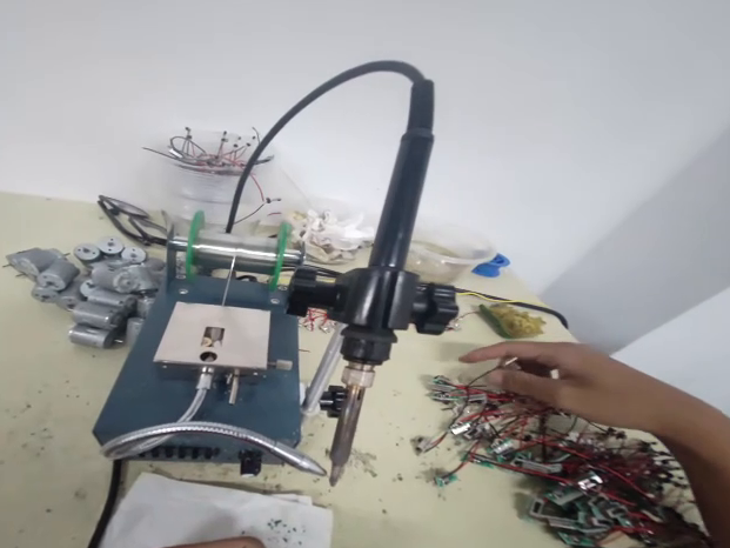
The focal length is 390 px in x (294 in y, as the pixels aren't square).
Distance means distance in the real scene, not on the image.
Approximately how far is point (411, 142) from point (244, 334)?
0.528 ft

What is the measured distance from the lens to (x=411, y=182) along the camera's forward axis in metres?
0.165

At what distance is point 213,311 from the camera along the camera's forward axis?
0.239 meters

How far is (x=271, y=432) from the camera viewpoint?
0.201m

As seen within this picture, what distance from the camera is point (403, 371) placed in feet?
1.198

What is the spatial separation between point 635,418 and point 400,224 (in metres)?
0.259

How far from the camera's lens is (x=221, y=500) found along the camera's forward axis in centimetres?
19.8

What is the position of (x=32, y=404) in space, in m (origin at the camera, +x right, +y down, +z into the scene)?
(-0.235, 0.121, 0.224)

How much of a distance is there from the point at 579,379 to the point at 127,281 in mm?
369

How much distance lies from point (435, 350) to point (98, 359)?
318 mm

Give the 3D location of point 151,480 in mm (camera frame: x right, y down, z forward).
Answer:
(-132, 171, 201)

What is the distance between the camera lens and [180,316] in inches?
9.02

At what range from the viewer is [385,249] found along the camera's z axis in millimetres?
159

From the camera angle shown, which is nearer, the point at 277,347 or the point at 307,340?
the point at 277,347

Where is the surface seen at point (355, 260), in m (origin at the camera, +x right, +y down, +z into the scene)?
(-0.014, -0.023, 0.522)

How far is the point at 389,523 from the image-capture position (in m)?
0.229

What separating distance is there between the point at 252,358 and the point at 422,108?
0.588ft

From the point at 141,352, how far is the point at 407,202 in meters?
0.195

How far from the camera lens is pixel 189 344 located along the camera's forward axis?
0.210 metres
